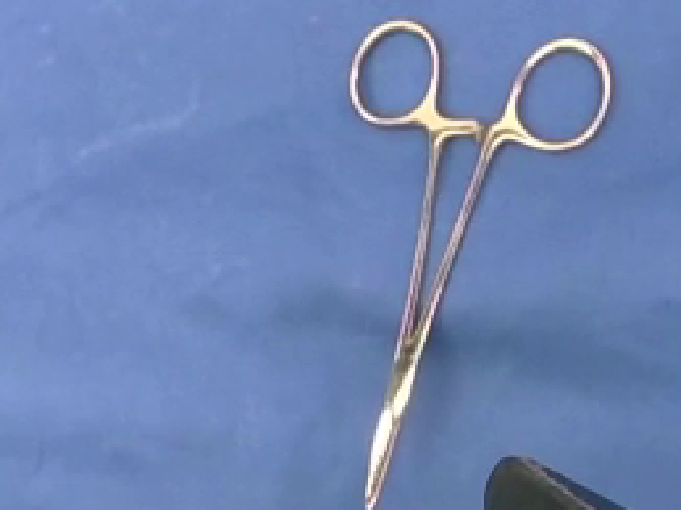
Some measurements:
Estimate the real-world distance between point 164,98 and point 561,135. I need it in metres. 0.109 m
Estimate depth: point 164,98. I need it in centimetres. 29.8 cm
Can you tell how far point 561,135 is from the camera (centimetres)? 27.2 cm
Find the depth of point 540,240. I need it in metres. 0.272 m
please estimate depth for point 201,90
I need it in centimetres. 29.5 cm
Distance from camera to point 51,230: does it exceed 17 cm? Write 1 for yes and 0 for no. 1
